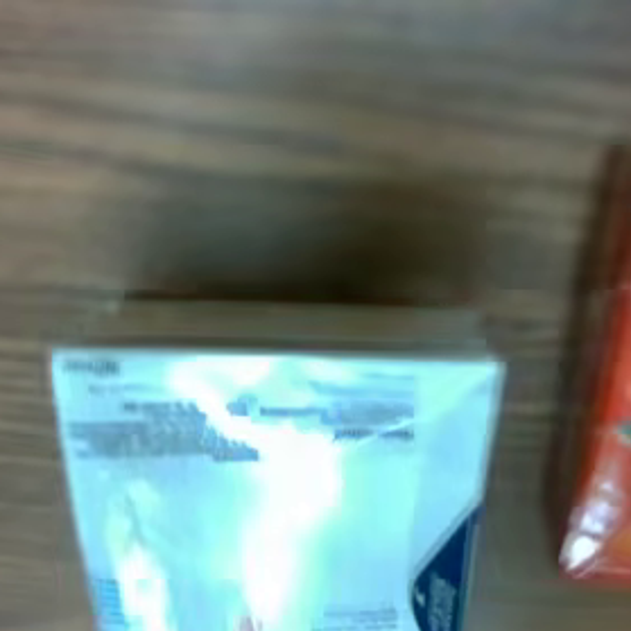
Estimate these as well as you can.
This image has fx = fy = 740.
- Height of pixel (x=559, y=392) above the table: 0.0 centimeters.
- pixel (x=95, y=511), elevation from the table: 4.7 centimeters.
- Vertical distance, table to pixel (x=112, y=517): 4.8 centimeters.
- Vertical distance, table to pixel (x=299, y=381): 4.4 centimeters.
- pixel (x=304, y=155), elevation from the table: 0.0 centimeters.
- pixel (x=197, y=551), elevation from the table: 4.9 centimeters.
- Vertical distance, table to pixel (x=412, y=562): 4.7 centimeters.
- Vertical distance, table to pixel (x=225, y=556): 4.9 centimeters.
